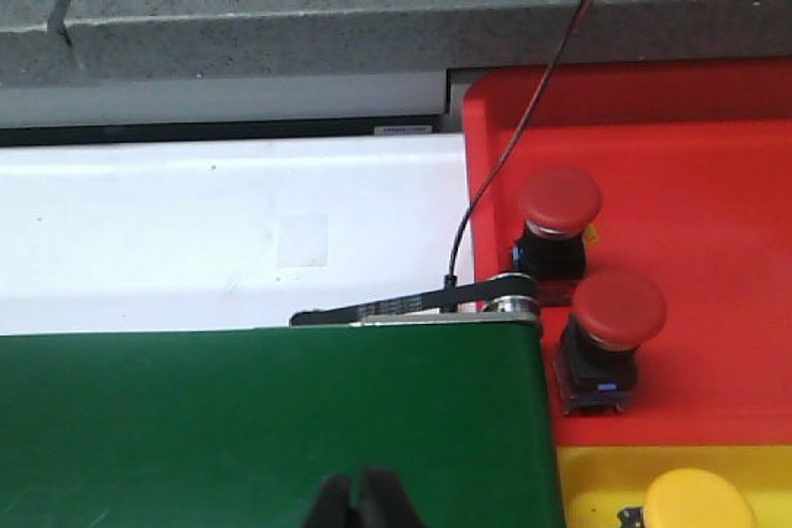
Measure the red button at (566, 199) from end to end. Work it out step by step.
Actual size ~ 3.6 cm
Opposite edges: (521, 191), (600, 206)
Size in the image = sqrt((600 - 521)**2 + (206 - 191)**2) = 80 px
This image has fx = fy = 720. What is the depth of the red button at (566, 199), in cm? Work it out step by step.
Depth = focal length * actual size / size in the image = 720 * 3.6 / 80 = 32.4 cm
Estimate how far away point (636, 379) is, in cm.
33.3
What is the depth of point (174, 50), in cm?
41.4
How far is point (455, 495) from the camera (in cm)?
27.4
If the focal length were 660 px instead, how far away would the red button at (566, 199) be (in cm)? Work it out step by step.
Depth = focal length * actual size / size in the image = 660 * 3.6 / 80 = 29.7 cm
